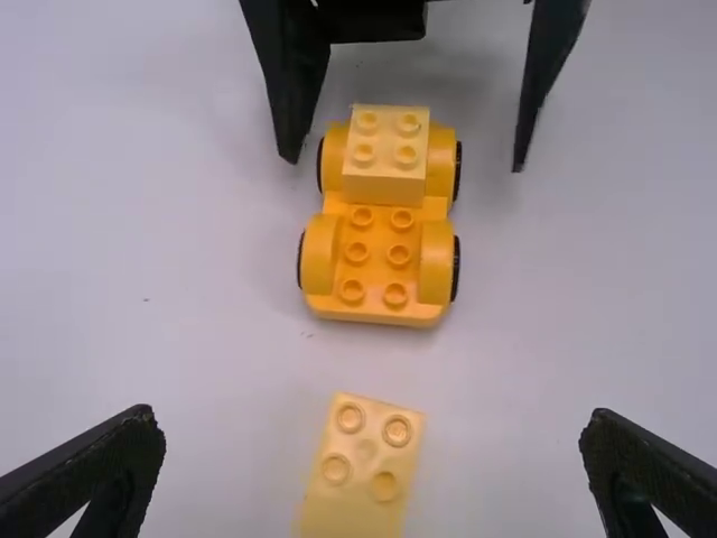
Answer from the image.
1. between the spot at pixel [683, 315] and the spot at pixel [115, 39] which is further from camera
The spot at pixel [115, 39]
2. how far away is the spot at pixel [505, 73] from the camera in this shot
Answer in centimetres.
23.9 cm
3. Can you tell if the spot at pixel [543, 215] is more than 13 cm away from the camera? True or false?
True
